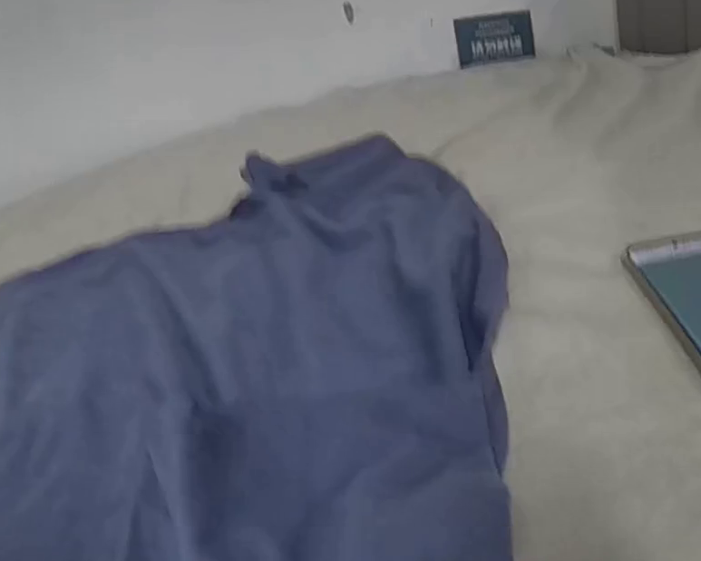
Depth estimate for pixel (8, 432), please. (Unit: centimeters)
Around 32.6 cm

Which of pixel (76, 141) and pixel (418, 278) is at the front, depth-wise?
Pixel (418, 278)

Measure pixel (41, 437) to pixel (8, 432), straight line. (Unit: centimeters)
Around 4.5 cm

What's the depth of pixel (41, 437) in this frame in centimeters?
Around 31.1 cm

Could you check which is nearer to the camera, pixel (665, 158) or pixel (86, 90)?
Pixel (665, 158)

